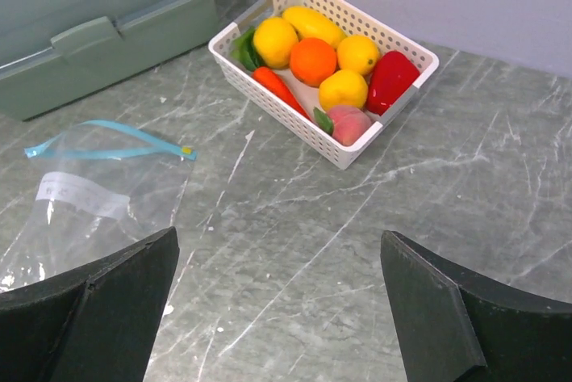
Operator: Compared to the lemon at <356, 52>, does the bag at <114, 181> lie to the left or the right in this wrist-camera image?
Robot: Left.
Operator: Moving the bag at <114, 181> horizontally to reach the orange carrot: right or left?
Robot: Right.
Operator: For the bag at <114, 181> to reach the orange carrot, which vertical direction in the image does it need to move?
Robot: Up.
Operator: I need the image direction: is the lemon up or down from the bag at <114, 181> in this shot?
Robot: Up.
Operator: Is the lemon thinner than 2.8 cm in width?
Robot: No.
